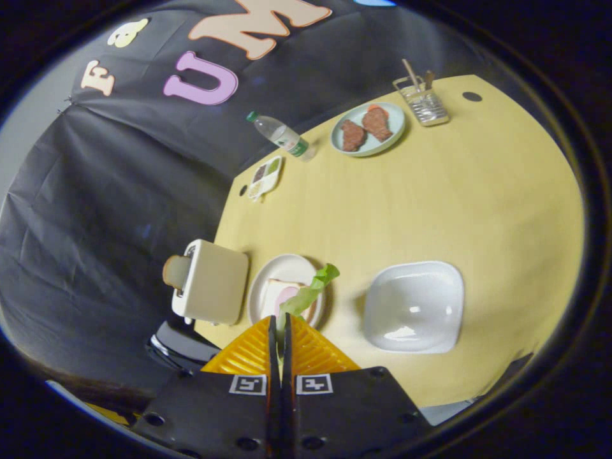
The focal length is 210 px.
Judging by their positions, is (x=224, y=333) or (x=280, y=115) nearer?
(x=224, y=333)

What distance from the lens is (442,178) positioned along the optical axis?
0.298 metres

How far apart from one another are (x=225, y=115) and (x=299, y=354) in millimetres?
920

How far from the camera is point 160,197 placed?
0.831 meters

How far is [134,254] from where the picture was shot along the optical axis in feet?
2.388

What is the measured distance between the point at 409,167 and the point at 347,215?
0.169 metres

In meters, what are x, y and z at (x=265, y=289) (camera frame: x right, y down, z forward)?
(-0.091, 0.157, 0.455)

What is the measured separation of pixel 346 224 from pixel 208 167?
3.018ft

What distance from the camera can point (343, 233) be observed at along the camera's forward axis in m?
0.399

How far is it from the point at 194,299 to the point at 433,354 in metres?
0.483

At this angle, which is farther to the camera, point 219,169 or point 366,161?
point 219,169

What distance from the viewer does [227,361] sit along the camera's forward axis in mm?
78

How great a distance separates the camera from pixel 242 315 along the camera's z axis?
0.488 metres

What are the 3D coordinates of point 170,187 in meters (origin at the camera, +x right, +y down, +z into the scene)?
(-0.663, -0.248, 0.863)

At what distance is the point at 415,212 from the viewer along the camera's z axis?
31.4 cm

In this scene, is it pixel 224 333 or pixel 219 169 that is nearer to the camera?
pixel 224 333

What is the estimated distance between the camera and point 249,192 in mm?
722

